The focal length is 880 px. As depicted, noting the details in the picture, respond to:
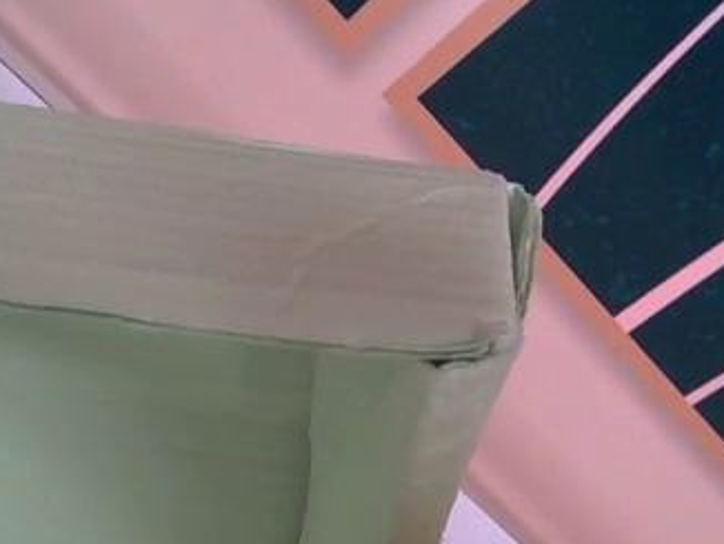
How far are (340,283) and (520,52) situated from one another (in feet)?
1.019

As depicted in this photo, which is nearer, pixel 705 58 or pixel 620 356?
pixel 705 58

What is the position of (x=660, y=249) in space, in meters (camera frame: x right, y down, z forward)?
(0.132, -0.009, 0.392)

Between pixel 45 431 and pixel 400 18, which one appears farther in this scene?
pixel 400 18

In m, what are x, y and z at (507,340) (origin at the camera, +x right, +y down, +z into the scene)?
(0.011, 0.006, 0.069)

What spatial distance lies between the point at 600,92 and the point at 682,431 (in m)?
0.183

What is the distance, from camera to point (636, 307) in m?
0.410

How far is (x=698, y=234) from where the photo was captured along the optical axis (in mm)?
383

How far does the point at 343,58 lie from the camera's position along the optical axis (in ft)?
1.260

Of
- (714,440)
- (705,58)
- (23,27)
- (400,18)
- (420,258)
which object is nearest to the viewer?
(420,258)

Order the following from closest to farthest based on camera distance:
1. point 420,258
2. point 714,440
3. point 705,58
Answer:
point 420,258 → point 705,58 → point 714,440

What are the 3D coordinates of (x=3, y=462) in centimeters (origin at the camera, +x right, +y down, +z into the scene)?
(-5.6, 3.0, 13.3)

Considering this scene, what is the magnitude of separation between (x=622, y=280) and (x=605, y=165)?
58 millimetres

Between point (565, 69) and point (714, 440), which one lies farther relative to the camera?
point (714, 440)

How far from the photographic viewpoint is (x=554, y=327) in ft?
1.398

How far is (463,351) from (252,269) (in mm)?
19

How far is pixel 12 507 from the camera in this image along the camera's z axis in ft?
0.453

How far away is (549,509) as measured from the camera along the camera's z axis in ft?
1.587

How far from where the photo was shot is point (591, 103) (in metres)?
0.366

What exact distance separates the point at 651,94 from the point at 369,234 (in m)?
0.310

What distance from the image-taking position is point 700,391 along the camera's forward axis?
16.73 inches

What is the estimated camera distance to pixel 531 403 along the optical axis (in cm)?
45.3
